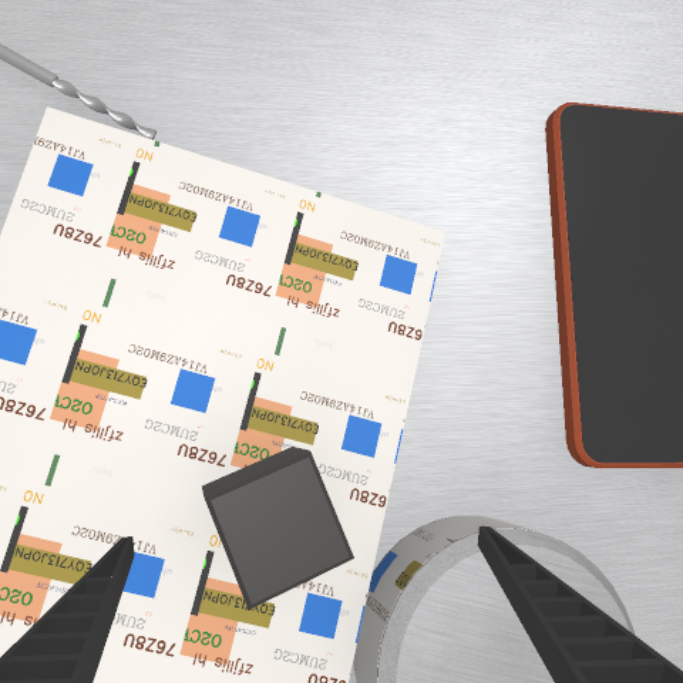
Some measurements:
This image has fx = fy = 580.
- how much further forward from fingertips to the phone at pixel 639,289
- 2.9 in
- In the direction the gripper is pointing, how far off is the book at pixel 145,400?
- 1.2 in
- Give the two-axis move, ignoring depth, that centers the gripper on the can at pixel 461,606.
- Right by 1.8 in, down by 0.8 in
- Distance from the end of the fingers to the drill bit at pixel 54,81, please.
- 7.0 in
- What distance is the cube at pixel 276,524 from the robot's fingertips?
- 0.6 in
